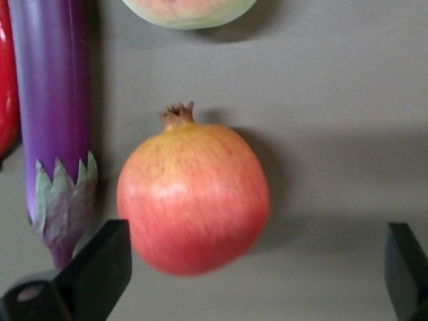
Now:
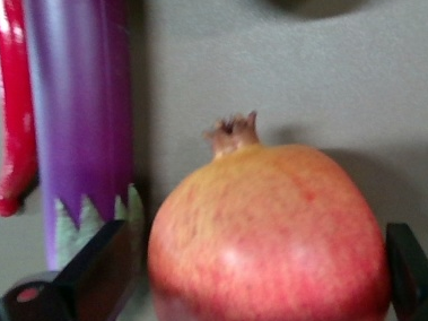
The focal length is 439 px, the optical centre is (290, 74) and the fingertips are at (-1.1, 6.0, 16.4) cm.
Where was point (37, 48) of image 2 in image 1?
[23, 56]
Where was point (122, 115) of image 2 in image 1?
[83, 104]
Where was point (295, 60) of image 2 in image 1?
[207, 69]
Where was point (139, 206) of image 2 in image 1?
[94, 166]
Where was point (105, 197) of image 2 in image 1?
[71, 160]
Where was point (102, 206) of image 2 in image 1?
[69, 166]
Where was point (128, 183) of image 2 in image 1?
[87, 151]
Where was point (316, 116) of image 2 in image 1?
[223, 107]
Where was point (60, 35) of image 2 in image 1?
[40, 48]
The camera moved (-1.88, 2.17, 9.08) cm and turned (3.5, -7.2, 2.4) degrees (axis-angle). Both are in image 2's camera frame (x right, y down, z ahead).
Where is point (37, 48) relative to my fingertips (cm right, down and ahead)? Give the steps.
Match in image 1: (23, 56)
Lens distortion: small
Without the rotation = (23, 56) rotated by (-3.5, 7.2, -2.4) degrees = (94, 93)
Parallax in x = 94 − 37 = 57 px
Pixels from centre = 94 − 290 = -196 px
Depth = (focal length × move right − pixels from centre × move ahead) ÷ parallax = (439 × (-1.88) − (-196) × 9.08) ÷ 57 = (-825.32 − (-1779.68)) ÷ 57 = 954.36 ÷ 57 = 16.7 cm
Right of the camera = (x − centre x) × depth ÷ focal length = (37 − 290) × 16.7 ÷ 439 = -9.6 cm
Down from the camera = (y − centre y) × depth ÷ focal length = (48 − 74) × 16.7 ÷ 439 = -1.0 cm
From the fingertips = (right, down, depth) − fingertips = (-9.6, -1.0, 16.7) − (-1.1, 6.0, 16.4) = (-8.5, -7.0, 0.3) cm
Would the fingertips close on that exact spot? no
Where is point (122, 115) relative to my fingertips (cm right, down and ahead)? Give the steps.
Match in image 1: (83, 104)
Lens distortion: small, but the point shifts too little to triangulate reliably
Estimated depth ≈ 18.7 cm
Right of the camera = (x − centre x) × depth ÷ focal length = (122 − 290) × 18.7 ÷ 439 = -7.2 cm
Down from the camera = (y − centre y) × depth ÷ focal length = (115 − 74) × 18.7 ÷ 439 = 1.7 cm
From the fingertips = (right, down, depth) − fingertips = (-7.2, 1.7, 18.7) − (-1.1, 6.0, 16.4) = (-6.1, -4.3, 2.3) cm
Would the fingertips close on that exact spot? no
